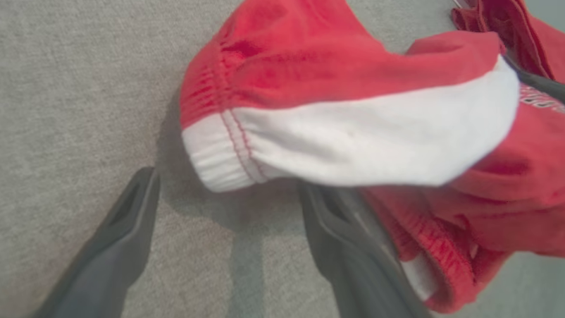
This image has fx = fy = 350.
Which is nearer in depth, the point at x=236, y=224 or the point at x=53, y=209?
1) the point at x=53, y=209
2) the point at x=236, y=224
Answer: 1) the point at x=53, y=209
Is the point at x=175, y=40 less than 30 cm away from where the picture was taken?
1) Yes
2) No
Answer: 1) Yes
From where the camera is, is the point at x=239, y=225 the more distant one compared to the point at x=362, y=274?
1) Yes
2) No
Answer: 1) Yes
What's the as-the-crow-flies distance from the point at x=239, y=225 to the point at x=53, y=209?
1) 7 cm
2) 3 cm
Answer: 1) 7 cm
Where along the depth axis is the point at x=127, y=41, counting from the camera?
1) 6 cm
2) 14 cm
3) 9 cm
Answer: 2) 14 cm
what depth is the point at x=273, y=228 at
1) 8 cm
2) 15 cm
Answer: 2) 15 cm
